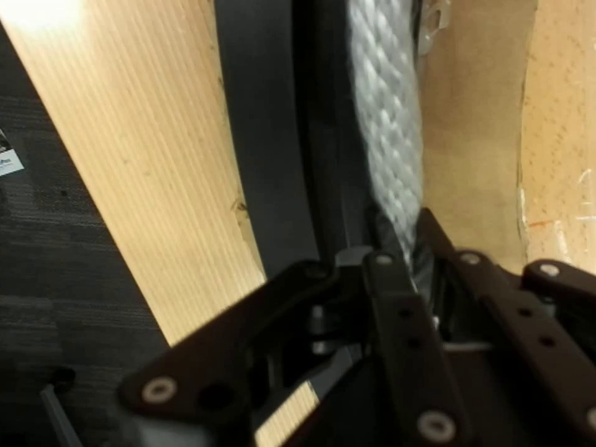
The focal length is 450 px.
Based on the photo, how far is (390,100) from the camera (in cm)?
14.1

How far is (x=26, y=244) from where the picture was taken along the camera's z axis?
4.228 ft

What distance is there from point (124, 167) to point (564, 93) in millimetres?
218

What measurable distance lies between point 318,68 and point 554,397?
0.472ft

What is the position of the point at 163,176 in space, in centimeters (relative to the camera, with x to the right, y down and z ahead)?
(-6.8, -2.4, 23.6)

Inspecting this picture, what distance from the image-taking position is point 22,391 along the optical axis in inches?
59.82

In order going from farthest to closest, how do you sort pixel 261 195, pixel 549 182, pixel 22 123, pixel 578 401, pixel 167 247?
pixel 22 123 → pixel 167 247 → pixel 549 182 → pixel 261 195 → pixel 578 401

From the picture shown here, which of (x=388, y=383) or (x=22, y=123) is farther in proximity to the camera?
(x=22, y=123)

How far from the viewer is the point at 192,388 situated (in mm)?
86

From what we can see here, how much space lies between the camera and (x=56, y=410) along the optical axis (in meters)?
1.43

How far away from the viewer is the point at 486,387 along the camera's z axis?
0.09m

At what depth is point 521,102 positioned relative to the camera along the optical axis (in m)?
0.20

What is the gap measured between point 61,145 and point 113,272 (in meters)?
0.38

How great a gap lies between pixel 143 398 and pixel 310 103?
0.439 ft

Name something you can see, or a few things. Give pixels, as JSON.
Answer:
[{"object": "rope", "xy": [390, 112]}]

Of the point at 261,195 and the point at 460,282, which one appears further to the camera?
the point at 261,195

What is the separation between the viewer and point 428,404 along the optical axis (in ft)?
0.24

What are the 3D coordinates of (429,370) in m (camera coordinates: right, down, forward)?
(0.024, 0.027, 0.080)
